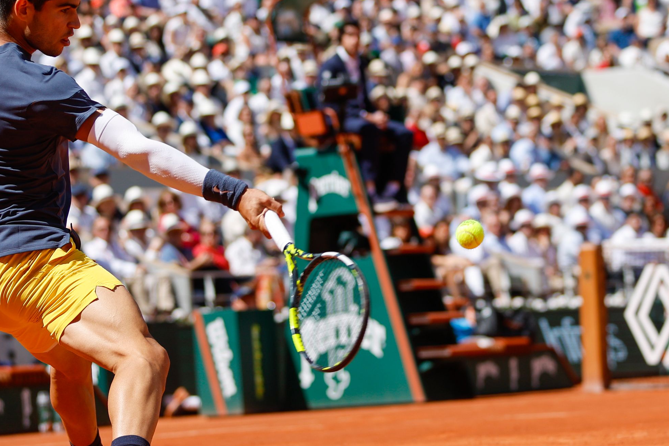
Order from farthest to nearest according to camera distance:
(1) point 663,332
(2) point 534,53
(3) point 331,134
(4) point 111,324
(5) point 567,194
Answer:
(2) point 534,53 → (5) point 567,194 → (1) point 663,332 → (3) point 331,134 → (4) point 111,324

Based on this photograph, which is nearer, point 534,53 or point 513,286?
point 513,286

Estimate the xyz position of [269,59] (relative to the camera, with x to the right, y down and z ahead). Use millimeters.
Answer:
(-947, -2384, 22710)

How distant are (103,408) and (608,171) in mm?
12114

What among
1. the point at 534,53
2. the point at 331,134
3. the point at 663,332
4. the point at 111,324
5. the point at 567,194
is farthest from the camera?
the point at 534,53

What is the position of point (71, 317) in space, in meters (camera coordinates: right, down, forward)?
(-0.95, 0.34, 5.63)

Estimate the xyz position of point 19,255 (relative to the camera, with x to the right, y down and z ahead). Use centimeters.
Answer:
(-115, 12, 569)

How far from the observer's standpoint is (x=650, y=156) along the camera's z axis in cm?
2480

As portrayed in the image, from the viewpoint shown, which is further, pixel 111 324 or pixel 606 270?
pixel 606 270

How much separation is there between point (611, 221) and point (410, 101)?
3.99 m

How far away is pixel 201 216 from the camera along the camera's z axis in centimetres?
1883

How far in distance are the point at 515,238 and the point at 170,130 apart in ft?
14.5

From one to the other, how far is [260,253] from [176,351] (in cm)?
279

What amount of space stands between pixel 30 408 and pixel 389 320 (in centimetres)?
333

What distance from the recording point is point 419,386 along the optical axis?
14164 millimetres

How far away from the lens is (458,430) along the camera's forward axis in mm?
10420

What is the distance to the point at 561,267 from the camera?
1984 cm

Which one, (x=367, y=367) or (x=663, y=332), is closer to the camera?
(x=367, y=367)

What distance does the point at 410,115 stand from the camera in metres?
23.4

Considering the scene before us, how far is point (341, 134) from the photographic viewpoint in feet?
45.4

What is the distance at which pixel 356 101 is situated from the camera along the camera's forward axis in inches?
546

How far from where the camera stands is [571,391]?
1600 centimetres

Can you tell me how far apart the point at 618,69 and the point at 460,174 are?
24.2 ft
